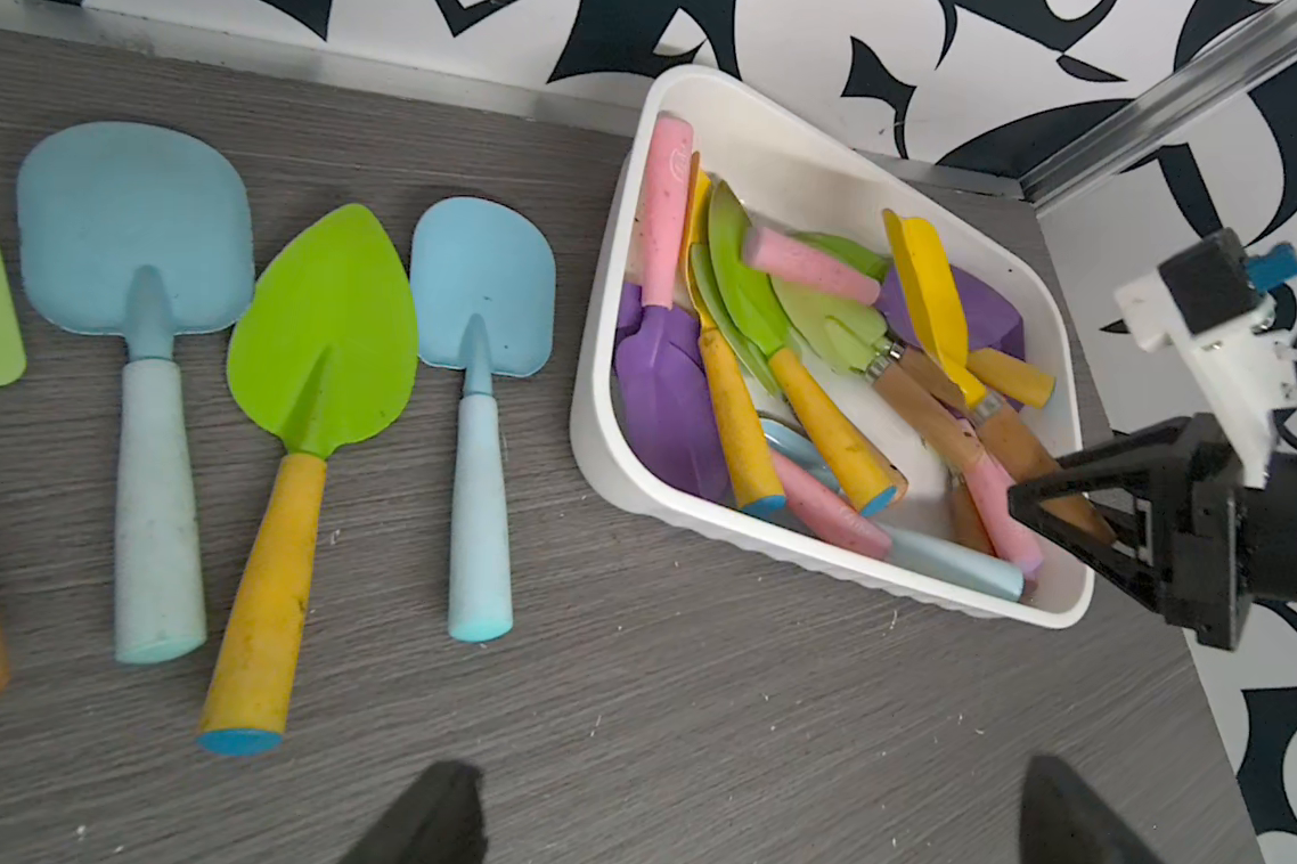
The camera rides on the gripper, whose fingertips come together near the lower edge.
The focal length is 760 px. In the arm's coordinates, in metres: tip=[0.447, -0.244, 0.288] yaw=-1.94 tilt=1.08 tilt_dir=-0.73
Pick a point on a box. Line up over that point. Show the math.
Box: pixel (600, 378)
Where the gripper would land: (344, 814)
Error right in the picture ≈ 0.055 m
Error up in the picture ≈ 0.159 m
Picture right, in the arm's axes = (cos(yaw), sin(yaw)) = (cos(-1.94), sin(-1.94)) = (-0.361, -0.933)
Picture up, in the arm's axes = (-sin(yaw), cos(yaw)) = (0.933, -0.361)
Move = error right × picture right + error up × picture up = 0.055 × (-0.361, -0.933) + 0.159 × (0.933, -0.361) = (0.128, -0.109) m
Target = tip + move = (0.447, -0.244) + (0.128, -0.109) = (0.575, -0.353) m
Length of the move = √(0.128² + (-0.109)²) = 0.168 m
Lined up already (within 0.02 m)? 0.168 ≥ 0.02, so no
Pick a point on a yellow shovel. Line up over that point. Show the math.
Yellow shovel: pixel (927, 283)
Where the gripper would land: (344, 814)
Error right in the picture ≈ 0.244 m
Error up in the picture ≈ 0.261 m
Picture right, in the arm's axes = (cos(yaw), sin(yaw)) = (cos(-1.94), sin(-1.94)) = (-0.361, -0.933)
Picture up, in the arm's axes = (-sin(yaw), cos(yaw)) = (0.933, -0.361)
Move = error right × picture right + error up × picture up = 0.244 × (-0.361, -0.933) + 0.261 × (0.933, -0.361) = (0.155, -0.322) m
Target = tip + move = (0.447, -0.244) + (0.155, -0.322) = (0.602, -0.566) m
Length of the move = √(0.155² + (-0.322)²) = 0.357 m
Lined up already (within 0.02 m)? 0.357 ≥ 0.02, so no
